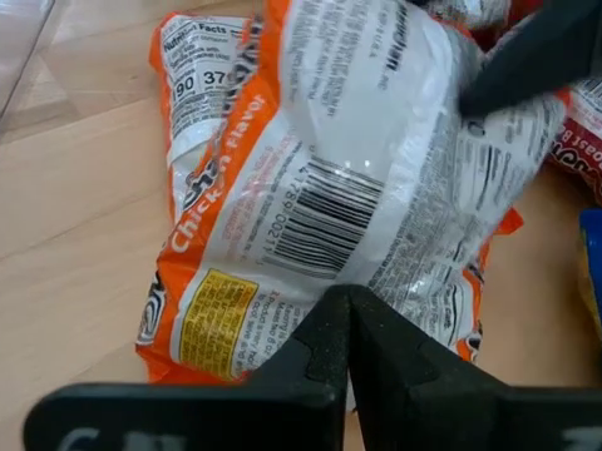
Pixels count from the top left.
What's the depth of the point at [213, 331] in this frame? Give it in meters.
That's 0.110m.

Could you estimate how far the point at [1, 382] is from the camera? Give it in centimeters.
It's 11.7cm away.

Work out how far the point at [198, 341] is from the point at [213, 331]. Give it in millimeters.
Somewhere around 5mm.

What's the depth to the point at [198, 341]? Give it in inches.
It's 4.4in away.

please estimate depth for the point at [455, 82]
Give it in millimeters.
That's 113mm.

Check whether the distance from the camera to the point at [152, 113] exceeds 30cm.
no

